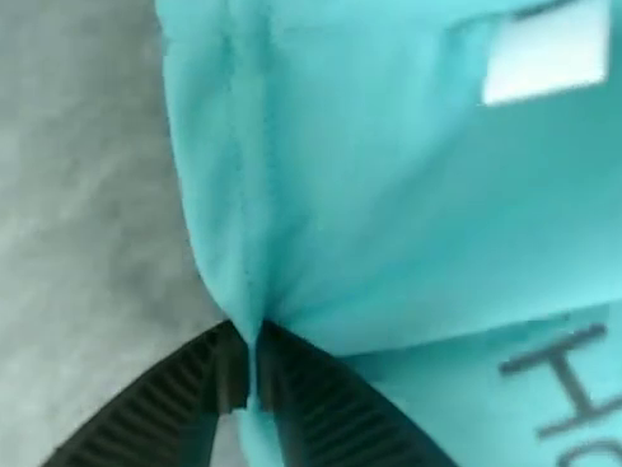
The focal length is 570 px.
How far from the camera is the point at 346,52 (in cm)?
10.6

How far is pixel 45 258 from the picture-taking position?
0.382ft

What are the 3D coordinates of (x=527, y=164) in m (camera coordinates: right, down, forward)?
(0.041, -0.013, 0.113)

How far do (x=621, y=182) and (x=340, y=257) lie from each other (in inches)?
2.18

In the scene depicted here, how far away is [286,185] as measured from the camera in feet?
0.370

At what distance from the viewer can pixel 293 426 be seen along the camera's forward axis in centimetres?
9.7

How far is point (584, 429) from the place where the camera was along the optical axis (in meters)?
0.123

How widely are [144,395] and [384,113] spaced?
2.67 inches

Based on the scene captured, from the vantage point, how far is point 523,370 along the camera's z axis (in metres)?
0.122

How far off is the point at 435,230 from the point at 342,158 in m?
0.024

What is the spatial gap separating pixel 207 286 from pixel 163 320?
0.50 inches

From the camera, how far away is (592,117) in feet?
0.362

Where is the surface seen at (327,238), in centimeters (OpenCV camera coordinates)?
(0.3, 0.1, 11.6)

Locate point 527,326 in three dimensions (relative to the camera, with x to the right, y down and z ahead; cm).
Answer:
(4.4, 1.9, 12.0)

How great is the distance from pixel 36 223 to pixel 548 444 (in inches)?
4.59

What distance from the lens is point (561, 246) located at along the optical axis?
0.381 feet

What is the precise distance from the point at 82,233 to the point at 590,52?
0.103 meters

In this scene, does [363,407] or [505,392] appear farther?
[505,392]

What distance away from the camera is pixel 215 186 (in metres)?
0.111

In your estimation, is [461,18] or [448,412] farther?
[448,412]

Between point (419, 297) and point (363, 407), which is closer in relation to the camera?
point (363, 407)
